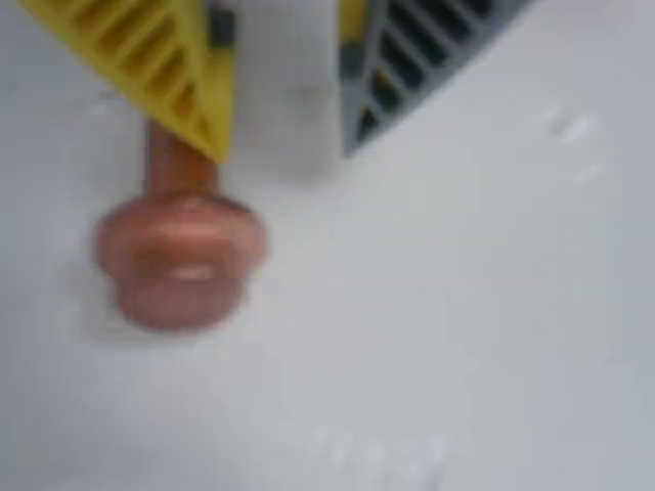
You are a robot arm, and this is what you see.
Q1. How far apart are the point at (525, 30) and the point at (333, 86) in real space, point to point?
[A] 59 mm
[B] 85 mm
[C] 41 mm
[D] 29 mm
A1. A

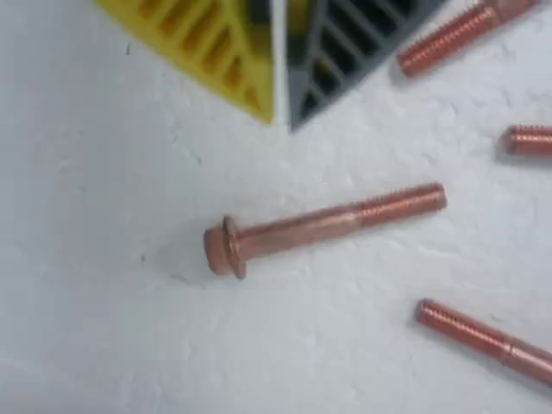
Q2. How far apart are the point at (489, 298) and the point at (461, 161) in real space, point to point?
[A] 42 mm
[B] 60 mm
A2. B

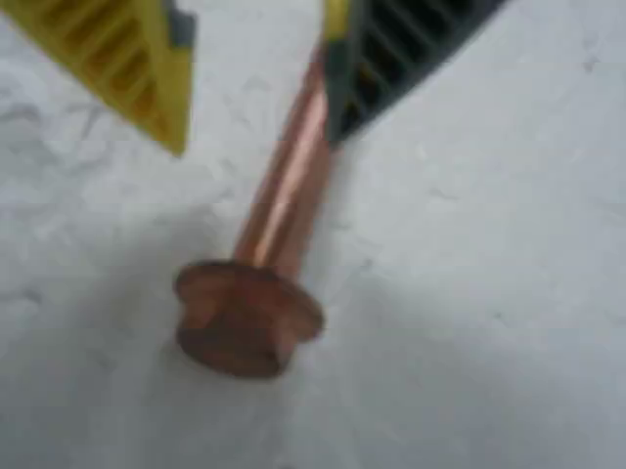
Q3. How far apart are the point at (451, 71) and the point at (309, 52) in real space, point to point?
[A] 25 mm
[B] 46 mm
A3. B

